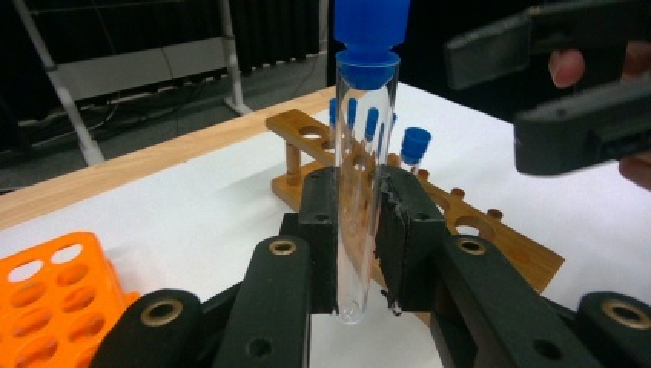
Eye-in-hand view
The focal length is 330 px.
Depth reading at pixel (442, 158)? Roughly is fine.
Its depth is about 41 cm.
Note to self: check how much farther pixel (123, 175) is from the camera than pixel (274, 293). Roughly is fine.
Estimated 34 cm.
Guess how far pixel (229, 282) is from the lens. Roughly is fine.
26 cm, roughly.
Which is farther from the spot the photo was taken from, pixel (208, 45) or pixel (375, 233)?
That's pixel (208, 45).
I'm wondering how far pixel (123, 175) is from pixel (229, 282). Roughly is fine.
Approximately 24 cm.
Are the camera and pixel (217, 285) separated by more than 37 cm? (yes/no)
No
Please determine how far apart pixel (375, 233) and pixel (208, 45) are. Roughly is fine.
I'd say 180 cm.
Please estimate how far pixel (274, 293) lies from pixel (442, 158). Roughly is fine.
approx 39 cm
